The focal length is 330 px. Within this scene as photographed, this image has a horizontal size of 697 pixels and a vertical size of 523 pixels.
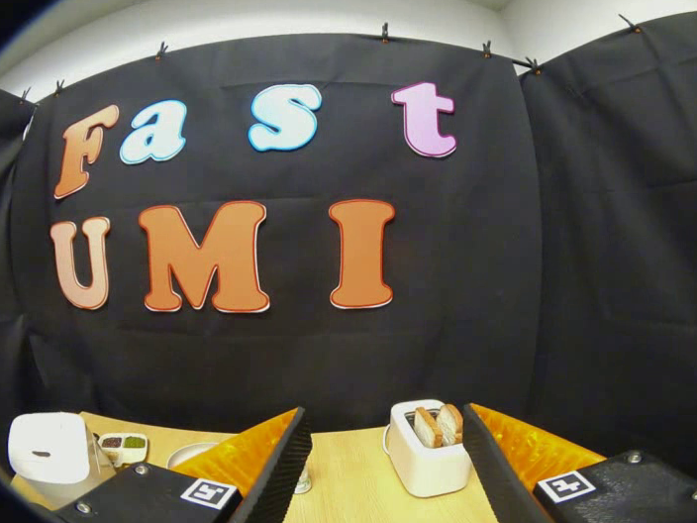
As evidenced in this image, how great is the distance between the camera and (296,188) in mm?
770

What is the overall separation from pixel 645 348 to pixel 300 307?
0.862 m

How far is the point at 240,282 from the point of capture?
76.6cm

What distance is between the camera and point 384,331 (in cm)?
80.5

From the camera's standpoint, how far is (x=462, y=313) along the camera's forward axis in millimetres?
820

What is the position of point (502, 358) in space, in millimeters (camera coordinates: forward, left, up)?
(834, -458, -330)

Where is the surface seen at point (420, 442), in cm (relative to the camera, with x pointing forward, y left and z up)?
(45.7, -11.7, -35.5)

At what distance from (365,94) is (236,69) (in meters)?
0.404

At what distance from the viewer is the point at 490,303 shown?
825 millimetres

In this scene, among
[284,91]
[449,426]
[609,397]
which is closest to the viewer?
[449,426]

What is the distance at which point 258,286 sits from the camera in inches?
30.37

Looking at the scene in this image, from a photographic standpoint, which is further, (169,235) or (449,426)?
(169,235)

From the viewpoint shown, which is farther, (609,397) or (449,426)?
(609,397)

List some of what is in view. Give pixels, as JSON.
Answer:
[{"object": "rice cooker", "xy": [49, 451]}]

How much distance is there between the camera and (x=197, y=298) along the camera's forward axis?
2.485 ft

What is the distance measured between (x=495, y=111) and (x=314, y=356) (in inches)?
38.46

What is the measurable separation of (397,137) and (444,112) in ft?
0.599

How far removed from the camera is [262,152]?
0.757m
